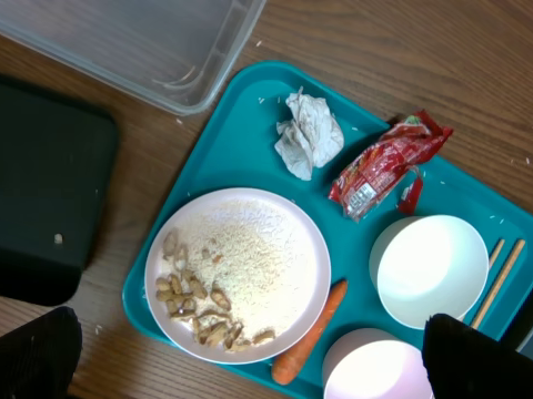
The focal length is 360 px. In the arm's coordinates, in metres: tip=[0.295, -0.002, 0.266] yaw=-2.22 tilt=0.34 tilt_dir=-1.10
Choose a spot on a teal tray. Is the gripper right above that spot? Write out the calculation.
Teal tray: pixel (233, 161)
Going straight down, the gripper lands at: (212, 194)
Error right in the image ≈ 0.021 m
Error up in the image ≈ 0.031 m
Image right, in the arm's axes = (cos(yaw), sin(yaw)) = (cos(-2.22), sin(-2.22)) = (-0.605, -0.797)
Image up, in the arm's axes = (-sin(yaw), cos(yaw)) = (0.797, -0.605)
Move = error right × image right + error up × image up = 0.021 × (-0.605, -0.797) + 0.031 × (0.797, -0.605) = (0.012, -0.035) m
New position = tip + move = (0.295, -0.002) + (0.012, -0.035) = (0.307, -0.037) m
Length of the move = √(0.012² + (-0.035)²) = 0.037 m
Lined up (within 0.02 m)? 0.037 ≥ 0.02, so no
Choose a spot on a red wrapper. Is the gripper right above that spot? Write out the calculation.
Red wrapper: pixel (409, 144)
Going straight down, the gripper lands at: (212, 194)
Error right in the image ≈ 0.192 m
Error up in the image ≈ 0.049 m
Image right, in the arm's axes = (cos(yaw), sin(yaw)) = (cos(-2.22), sin(-2.22)) = (-0.605, -0.797)
Image up, in the arm's axes = (-sin(yaw), cos(yaw)) = (0.797, -0.605)
Move = error right × image right + error up × image up = 0.192 × (-0.605, -0.797) + 0.049 × (0.797, -0.605) = (-0.077, -0.183) m
New position = tip + move = (0.295, -0.002) + (-0.077, -0.183) = (0.218, -0.185) m
Length of the move = √((-0.077)² + (-0.183)²) = 0.199 m
Lined up (within 0.02 m)? 0.199 ≥ 0.02, so no
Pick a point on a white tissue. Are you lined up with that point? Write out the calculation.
White tissue: pixel (310, 144)
Going straight down, the gripper lands at: (212, 194)
Error right in the image ≈ 0.088 m
Error up in the image ≈ 0.048 m
Image right, in the arm's axes = (cos(yaw), sin(yaw)) = (cos(-2.22), sin(-2.22)) = (-0.605, -0.797)
Image up, in the arm's axes = (-sin(yaw), cos(yaw)) = (0.797, -0.605)
Move = error right × image right + error up × image up = 0.088 × (-0.605, -0.797) + 0.048 × (0.797, -0.605) = (-0.015, -0.099) m
New position = tip + move = (0.295, -0.002) + (-0.015, -0.099) = (0.280, -0.101) m
Length of the move = √((-0.015)² + (-0.099)²) = 0.100 m
Lined up (within 0.02 m)? 0.100 ≥ 0.02, so no
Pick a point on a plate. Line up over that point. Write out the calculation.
Plate: pixel (263, 200)
Going straight down, the gripper lands at: (212, 194)
Error right in the image ≈ 0.050 m
Error up in the image ≈ -0.006 m
Image right, in the arm's axes = (cos(yaw), sin(yaw)) = (cos(-2.22), sin(-2.22)) = (-0.605, -0.797)
Image up, in the arm's axes = (-sin(yaw), cos(yaw)) = (0.797, -0.605)
Move = error right × image right + error up × image up = 0.050 × (-0.605, -0.797) + (-0.006) × (0.797, -0.605) = (-0.035, -0.036) m
New position = tip + move = (0.295, -0.002) + (-0.035, -0.036) = (0.260, -0.038) m
Length of the move = √((-0.035)² + (-0.036)²) = 0.050 m
Lined up before moving (within 0.02 m)? 0.050 ≥ 0.02, so no
